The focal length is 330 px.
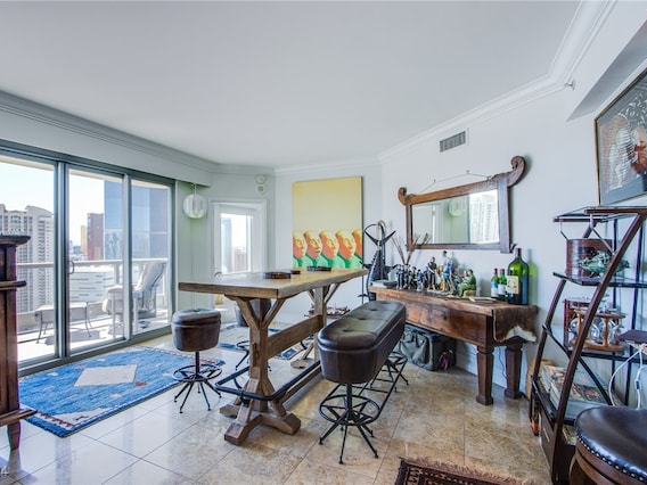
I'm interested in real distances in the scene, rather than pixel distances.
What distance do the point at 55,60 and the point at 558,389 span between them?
3.84m

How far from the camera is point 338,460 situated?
1917 millimetres

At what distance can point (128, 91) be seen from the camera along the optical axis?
2685 millimetres

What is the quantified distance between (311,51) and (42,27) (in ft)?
5.28

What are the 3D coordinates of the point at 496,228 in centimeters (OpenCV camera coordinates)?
(156, -13, 306)

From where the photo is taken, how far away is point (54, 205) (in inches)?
131

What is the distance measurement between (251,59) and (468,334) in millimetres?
2649

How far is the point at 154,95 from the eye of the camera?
2.76 meters

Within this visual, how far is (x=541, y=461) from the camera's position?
1946 mm

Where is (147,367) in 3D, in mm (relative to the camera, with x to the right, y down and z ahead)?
(-1816, 1283, 3304)

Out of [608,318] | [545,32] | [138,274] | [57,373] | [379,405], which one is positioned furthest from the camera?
[138,274]

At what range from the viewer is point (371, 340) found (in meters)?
1.83

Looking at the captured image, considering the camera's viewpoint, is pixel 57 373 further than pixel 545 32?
Yes

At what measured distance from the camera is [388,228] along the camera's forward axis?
4.43 meters

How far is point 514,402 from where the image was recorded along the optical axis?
267 centimetres

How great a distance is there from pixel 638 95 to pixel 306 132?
2779 mm

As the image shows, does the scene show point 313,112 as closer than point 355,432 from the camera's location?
No

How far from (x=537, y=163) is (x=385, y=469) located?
249 centimetres

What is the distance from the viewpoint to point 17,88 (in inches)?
102

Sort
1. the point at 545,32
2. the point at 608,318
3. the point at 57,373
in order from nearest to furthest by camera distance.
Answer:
the point at 608,318
the point at 545,32
the point at 57,373

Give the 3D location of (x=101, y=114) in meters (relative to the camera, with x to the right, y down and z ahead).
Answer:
(-2.20, -1.27, 3.16)

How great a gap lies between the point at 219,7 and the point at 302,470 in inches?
101

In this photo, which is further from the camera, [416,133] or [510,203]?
[416,133]
